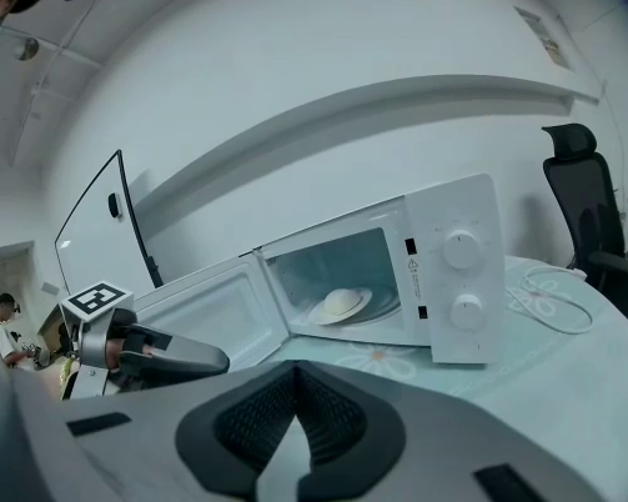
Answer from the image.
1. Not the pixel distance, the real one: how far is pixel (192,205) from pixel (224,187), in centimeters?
About 24.0cm
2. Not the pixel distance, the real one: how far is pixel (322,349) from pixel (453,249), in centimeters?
About 32.8cm
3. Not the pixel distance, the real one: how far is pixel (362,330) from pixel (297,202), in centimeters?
About 67.0cm
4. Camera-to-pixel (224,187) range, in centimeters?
About 91.0cm
